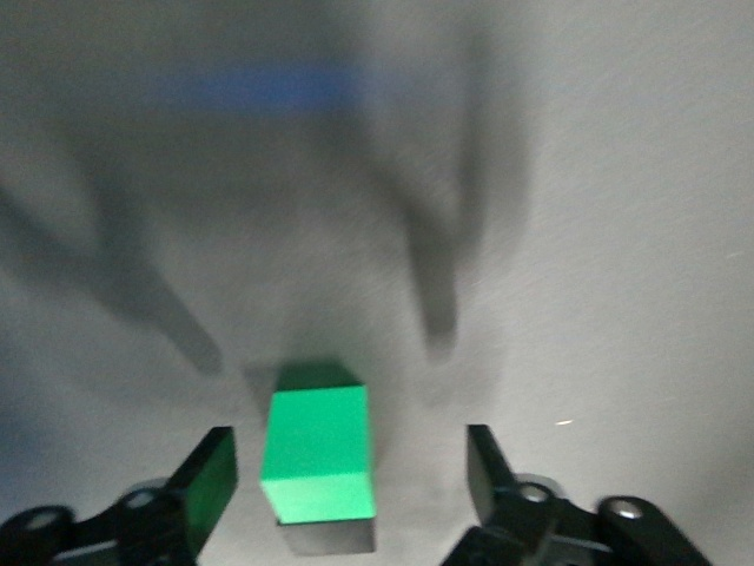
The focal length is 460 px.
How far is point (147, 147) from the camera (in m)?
0.11
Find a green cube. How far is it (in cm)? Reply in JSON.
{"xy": [318, 451], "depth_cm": 14.5}
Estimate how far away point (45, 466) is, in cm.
20.1
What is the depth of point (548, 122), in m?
0.11
